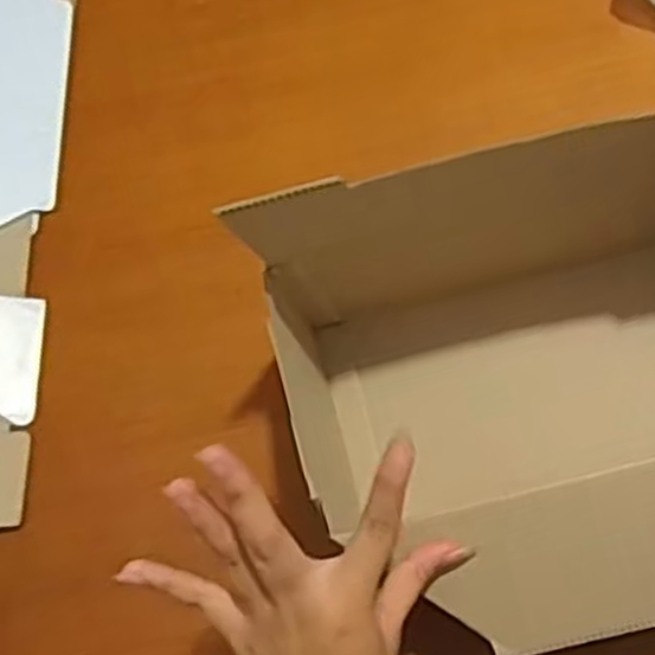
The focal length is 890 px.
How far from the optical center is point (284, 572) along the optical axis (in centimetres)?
36.1

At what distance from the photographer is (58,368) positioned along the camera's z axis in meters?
0.599

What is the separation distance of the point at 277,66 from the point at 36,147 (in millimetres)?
165

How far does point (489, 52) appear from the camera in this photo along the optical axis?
0.598m

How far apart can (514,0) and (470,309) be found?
22.2cm

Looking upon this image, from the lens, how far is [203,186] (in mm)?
619

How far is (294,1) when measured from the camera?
2.116 ft

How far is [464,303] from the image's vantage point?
0.560 meters

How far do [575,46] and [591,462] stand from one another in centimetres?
27.9

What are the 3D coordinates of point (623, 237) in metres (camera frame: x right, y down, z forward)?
(0.189, -0.058, 0.543)

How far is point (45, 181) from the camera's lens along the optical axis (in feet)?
2.081

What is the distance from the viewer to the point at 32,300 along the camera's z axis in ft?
1.999

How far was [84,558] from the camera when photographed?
1.837ft

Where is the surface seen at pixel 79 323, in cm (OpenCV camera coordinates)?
(-14.9, -0.2, 60.6)

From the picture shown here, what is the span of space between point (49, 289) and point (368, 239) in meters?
0.209

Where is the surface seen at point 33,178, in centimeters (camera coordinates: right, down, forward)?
(-18.2, -9.6, 63.3)

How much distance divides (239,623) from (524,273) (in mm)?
283

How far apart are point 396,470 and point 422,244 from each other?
0.723 feet
